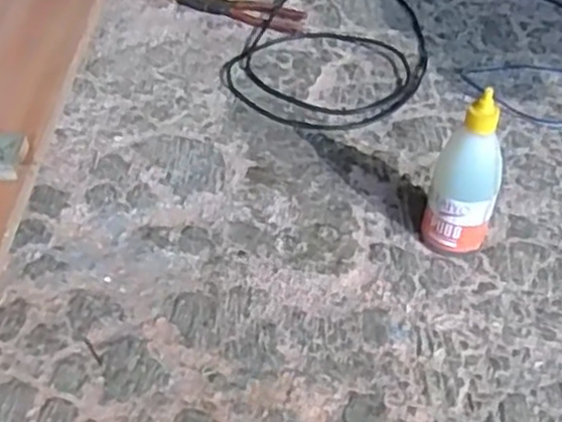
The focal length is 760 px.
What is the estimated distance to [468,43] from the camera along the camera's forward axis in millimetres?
1135

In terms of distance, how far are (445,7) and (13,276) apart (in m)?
0.803

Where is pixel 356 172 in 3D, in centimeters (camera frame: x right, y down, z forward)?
(9.0, -4.6, 91.4)

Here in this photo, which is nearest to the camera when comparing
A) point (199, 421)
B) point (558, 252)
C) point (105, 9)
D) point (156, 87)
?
point (199, 421)

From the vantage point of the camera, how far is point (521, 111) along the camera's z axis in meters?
1.021

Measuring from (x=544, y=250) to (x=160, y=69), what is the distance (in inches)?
22.78

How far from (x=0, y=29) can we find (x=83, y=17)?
0.370 ft

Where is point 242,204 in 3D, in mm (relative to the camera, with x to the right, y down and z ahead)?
(-44, -7, 862)

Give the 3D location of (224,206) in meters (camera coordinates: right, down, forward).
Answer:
(-0.064, -0.005, 0.860)

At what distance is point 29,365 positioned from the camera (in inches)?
27.07

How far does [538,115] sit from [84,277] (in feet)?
2.061

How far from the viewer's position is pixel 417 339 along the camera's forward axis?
0.732 m

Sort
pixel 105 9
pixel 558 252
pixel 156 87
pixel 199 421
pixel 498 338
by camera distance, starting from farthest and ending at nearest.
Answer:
pixel 105 9 > pixel 156 87 > pixel 558 252 > pixel 498 338 > pixel 199 421

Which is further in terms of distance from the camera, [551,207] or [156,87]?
[156,87]

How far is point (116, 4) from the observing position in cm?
120.3

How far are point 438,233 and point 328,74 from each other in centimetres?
37.4

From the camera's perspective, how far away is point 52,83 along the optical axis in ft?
3.078

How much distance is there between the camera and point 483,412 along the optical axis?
2.221ft

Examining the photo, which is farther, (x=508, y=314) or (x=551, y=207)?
(x=551, y=207)

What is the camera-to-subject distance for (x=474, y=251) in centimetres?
81.4

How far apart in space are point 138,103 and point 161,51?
14.3 centimetres

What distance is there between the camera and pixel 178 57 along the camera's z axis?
3.646ft

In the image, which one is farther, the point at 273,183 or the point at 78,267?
the point at 273,183
